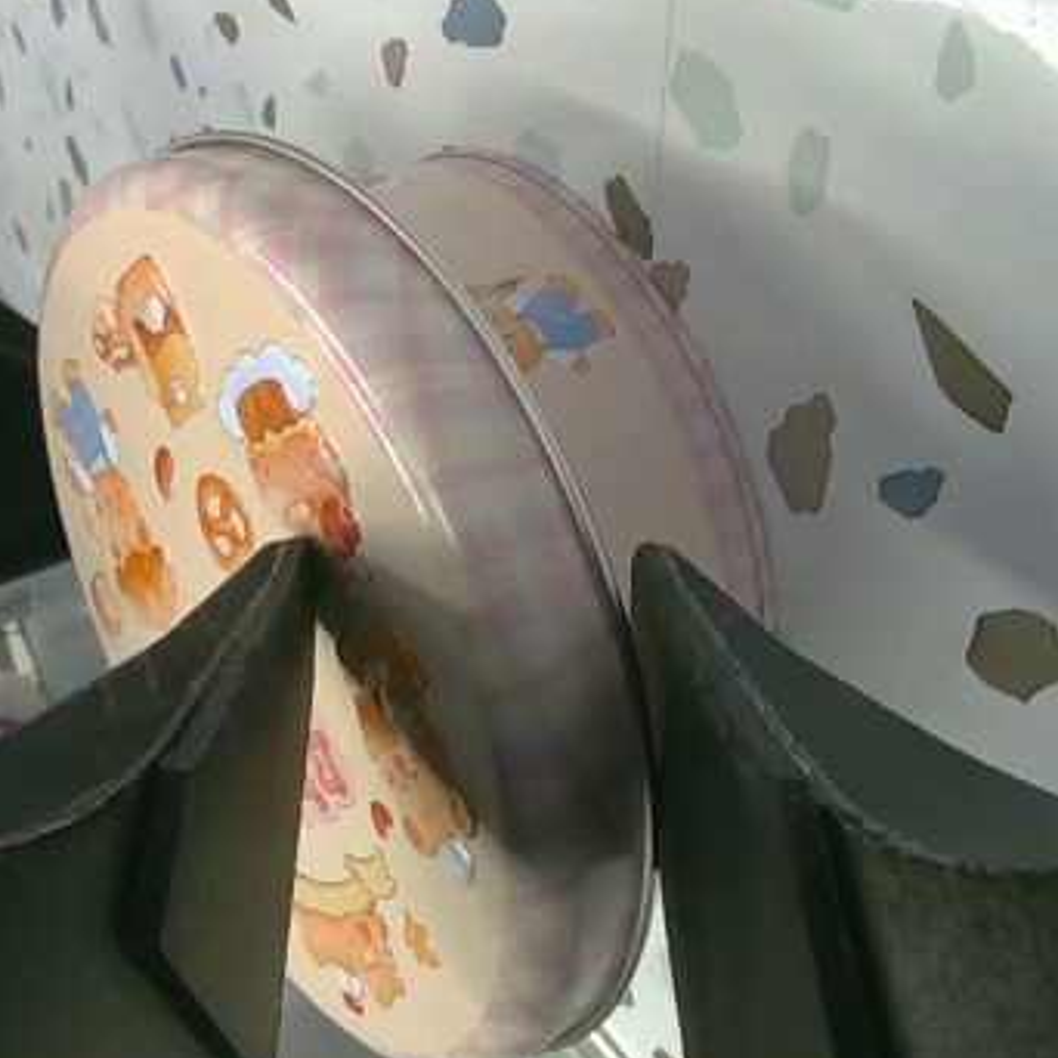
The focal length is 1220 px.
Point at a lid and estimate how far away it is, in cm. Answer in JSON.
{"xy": [264, 375], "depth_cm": 14.5}
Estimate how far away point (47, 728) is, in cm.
8.9
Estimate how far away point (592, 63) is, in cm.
18.6
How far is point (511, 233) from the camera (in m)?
0.185
